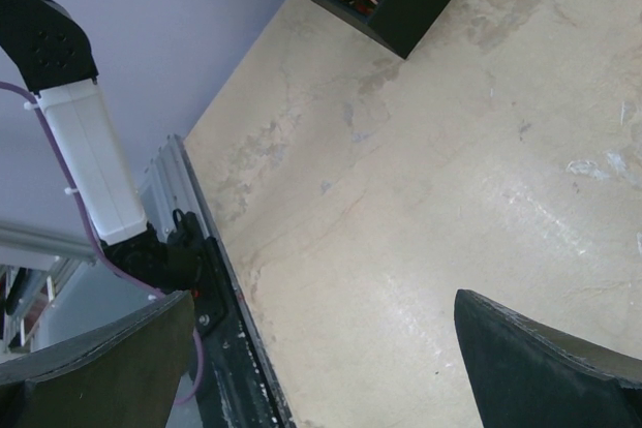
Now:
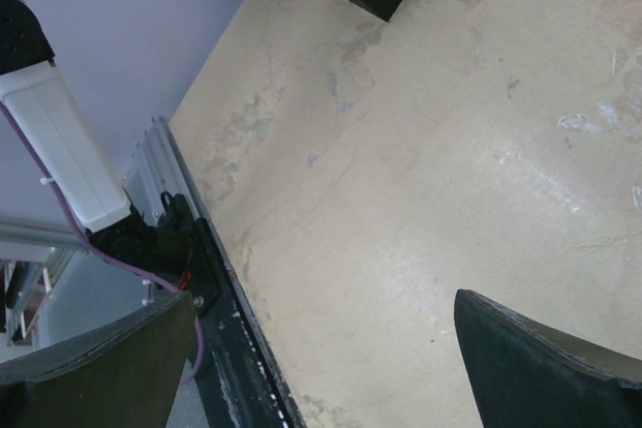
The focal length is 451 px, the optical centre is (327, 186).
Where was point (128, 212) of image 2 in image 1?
[145, 228]
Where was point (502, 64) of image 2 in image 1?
[515, 108]
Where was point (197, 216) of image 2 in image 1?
[207, 235]
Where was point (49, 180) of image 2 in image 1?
[73, 191]
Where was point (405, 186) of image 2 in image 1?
[416, 219]
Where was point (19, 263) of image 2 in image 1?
[22, 269]
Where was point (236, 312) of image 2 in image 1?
[241, 333]
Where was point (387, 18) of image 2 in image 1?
[405, 55]
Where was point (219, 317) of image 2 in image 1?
[224, 337]
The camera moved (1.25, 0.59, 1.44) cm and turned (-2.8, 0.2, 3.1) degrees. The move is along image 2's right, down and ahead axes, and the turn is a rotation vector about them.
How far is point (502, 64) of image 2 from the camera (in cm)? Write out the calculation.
Same point in image 1: (515, 108)
Lens distortion: small
Corrected for the turn = (515, 108) rotated by (2.8, -0.2, -3.1) degrees = (510, 75)
Parallax in y = 75 − 64 = 11 px
Pixels from centre = 75 − 186 = -111 px
Depth = (focal length × move down − pixels from centre × move ahead) / parallax = (451 × 0.59 − (-111) × 1.44) / 11 = (266.09 − (-159.84)) / 11 = 425.93 / 11 = 38.7 cm
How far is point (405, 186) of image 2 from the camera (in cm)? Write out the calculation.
Same point in image 1: (416, 219)
Lens distortion: small
Corrected for the turn = (416, 219) rotated by (2.8, -0.2, -3.1) degrees = (415, 192)
Parallax in x = 415 − 405 = 10 px
Pixels from centre = 415 − 327 = 88 px
Depth = (focal length × move right − pixels from centre × move ahead) / parallax = (451 × 1.25 − 88 × 1.44) / 10 = (563.75 − 126.72) / 10 = 437.03 / 10 = 43.7 cm
